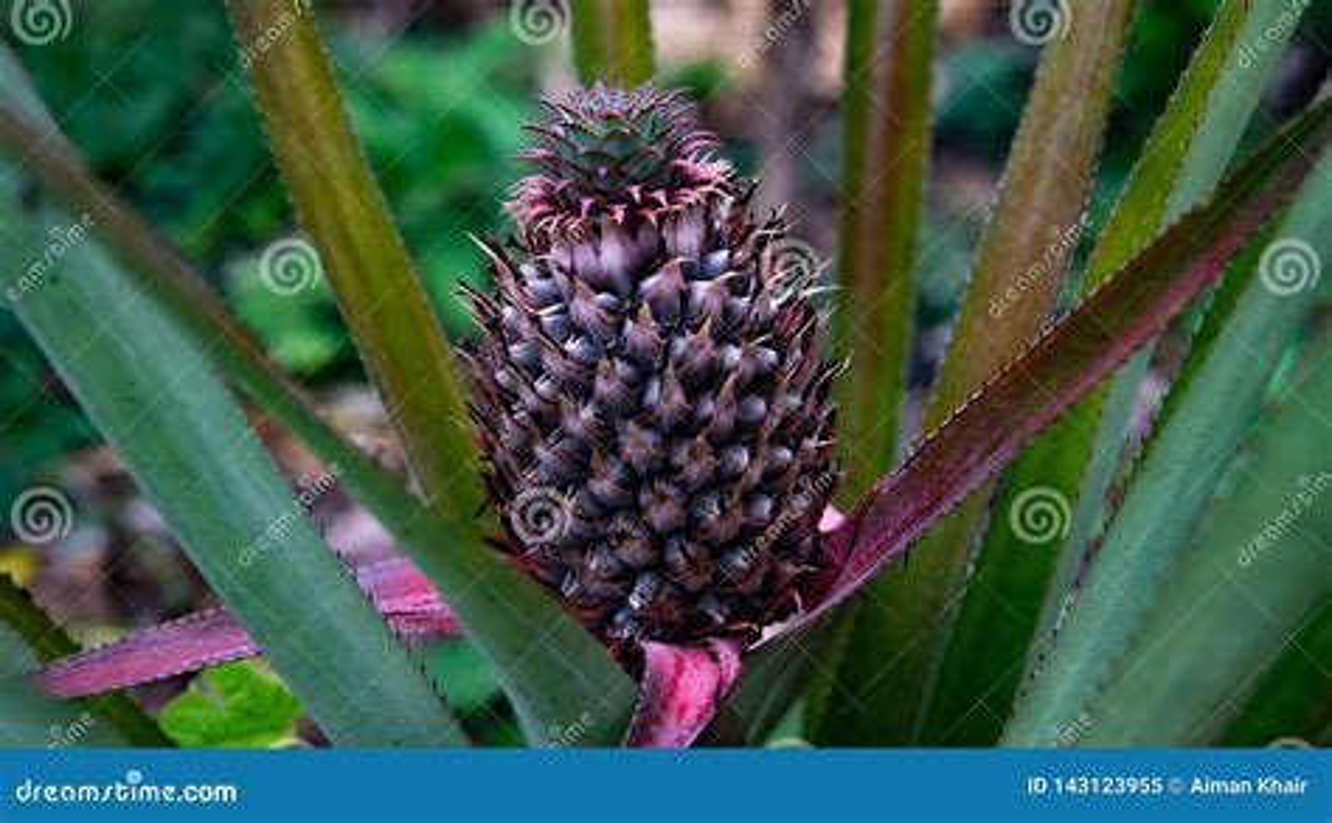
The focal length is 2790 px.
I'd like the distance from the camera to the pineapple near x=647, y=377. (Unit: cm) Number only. 74.6
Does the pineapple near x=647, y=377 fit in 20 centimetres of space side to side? Yes.
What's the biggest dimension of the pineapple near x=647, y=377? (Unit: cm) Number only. 15.0
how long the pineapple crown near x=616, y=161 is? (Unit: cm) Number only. 5.9
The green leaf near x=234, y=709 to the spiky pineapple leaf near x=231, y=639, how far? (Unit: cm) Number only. 9.7
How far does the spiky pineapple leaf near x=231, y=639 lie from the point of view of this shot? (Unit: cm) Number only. 76.7
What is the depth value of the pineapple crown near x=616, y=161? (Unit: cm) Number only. 74.8
